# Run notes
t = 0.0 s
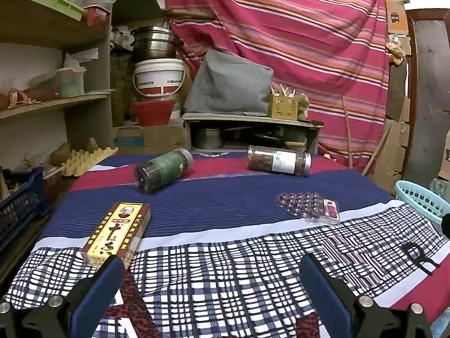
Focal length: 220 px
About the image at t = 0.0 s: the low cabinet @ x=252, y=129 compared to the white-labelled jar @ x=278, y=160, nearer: The white-labelled jar
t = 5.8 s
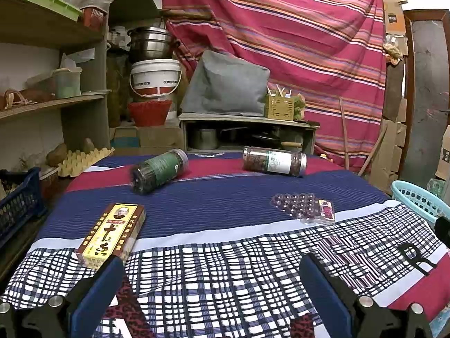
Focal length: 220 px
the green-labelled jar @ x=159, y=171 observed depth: 15.6 inches
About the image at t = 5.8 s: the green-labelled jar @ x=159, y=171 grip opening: 2.3 inches
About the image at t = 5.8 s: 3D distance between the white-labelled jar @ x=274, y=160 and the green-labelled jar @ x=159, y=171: 10.0 inches
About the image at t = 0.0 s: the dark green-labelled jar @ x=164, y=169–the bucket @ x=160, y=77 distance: 36.3 inches
